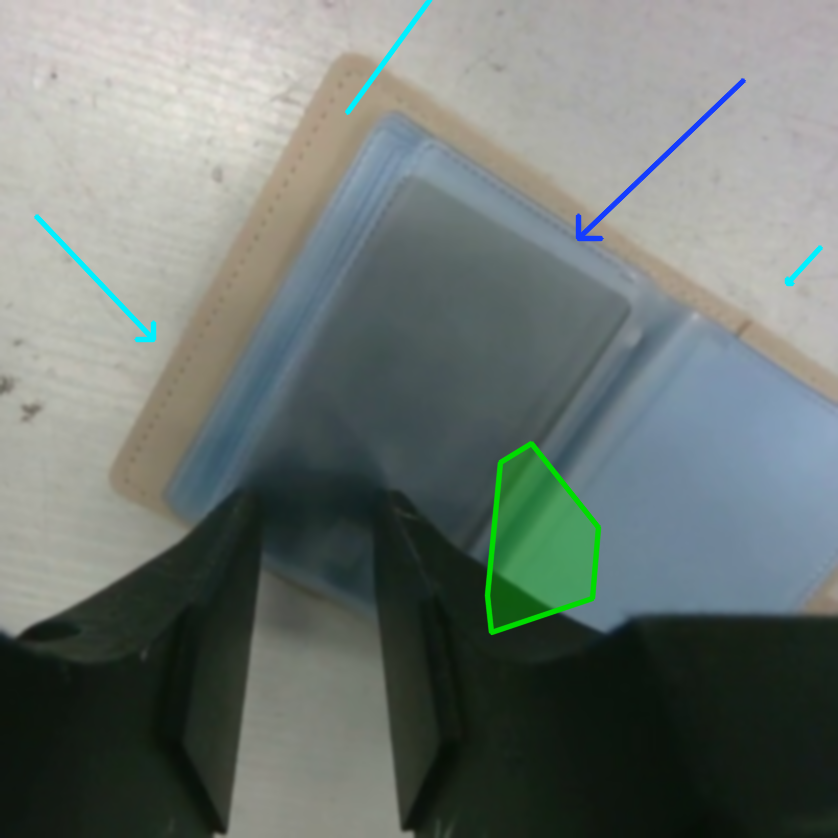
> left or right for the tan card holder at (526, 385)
Right
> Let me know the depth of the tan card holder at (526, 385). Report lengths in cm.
14.4 centimetres
